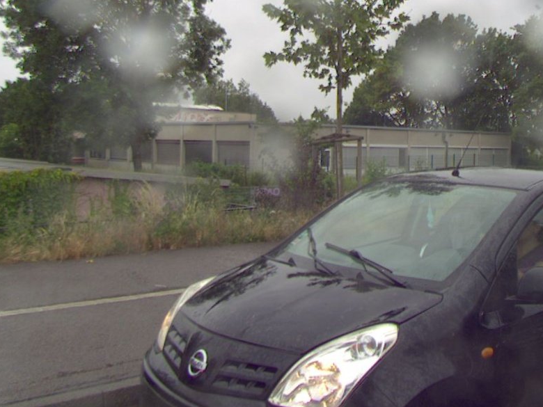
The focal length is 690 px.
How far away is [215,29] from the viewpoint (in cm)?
3752

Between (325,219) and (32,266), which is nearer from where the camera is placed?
(325,219)

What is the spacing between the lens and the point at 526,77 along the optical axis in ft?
216

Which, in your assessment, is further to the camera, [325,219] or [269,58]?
[269,58]

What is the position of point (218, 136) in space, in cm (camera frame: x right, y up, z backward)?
(-375, 473, -5032)

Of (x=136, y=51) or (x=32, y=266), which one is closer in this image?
(x=32, y=266)

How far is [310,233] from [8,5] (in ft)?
109

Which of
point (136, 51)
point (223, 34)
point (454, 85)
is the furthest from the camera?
point (454, 85)

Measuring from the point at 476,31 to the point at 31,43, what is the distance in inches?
2170

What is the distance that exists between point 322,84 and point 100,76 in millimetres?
22257

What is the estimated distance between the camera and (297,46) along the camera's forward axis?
11.8 metres

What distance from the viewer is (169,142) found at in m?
56.8

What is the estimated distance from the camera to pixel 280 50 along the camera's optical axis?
11.9m

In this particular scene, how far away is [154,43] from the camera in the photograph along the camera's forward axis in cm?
3553

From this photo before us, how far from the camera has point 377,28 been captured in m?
12.6

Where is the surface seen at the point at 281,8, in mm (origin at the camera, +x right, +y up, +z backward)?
(203, 3582, -13002)

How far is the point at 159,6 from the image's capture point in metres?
36.3

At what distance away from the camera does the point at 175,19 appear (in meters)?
40.6

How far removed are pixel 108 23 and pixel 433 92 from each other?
4371 cm

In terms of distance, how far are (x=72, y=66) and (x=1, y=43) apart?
159 inches

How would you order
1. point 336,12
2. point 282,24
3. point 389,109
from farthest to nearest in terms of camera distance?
1. point 389,109
2. point 282,24
3. point 336,12

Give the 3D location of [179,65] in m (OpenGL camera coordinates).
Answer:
(-4.92, 7.24, -37.55)

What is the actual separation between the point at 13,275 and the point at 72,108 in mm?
26879
